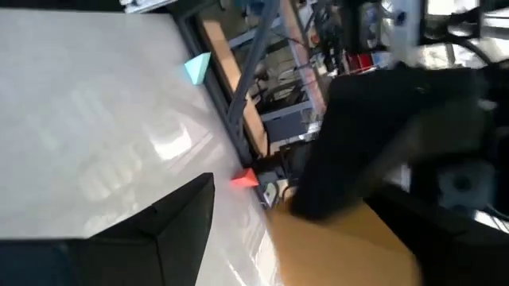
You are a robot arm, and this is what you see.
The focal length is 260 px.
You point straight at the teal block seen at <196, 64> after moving 11 cm left and 2 cm up.
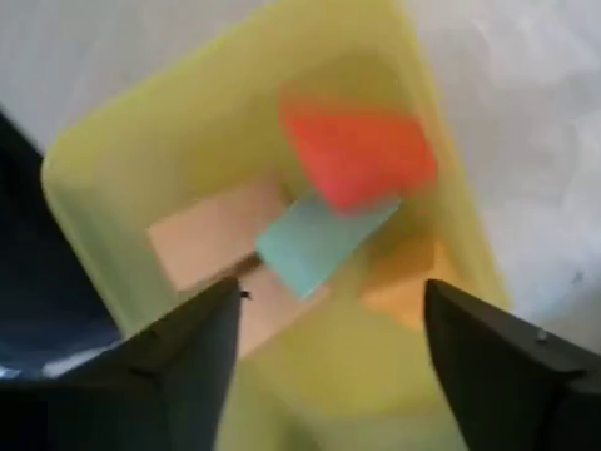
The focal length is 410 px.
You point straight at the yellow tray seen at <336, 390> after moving 1 cm right and 9 cm down.
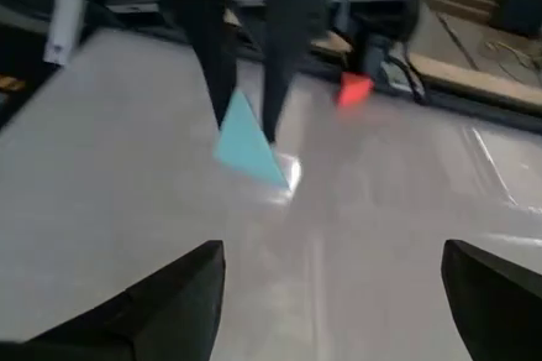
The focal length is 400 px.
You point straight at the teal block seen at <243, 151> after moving 3 cm left and 1 cm up.
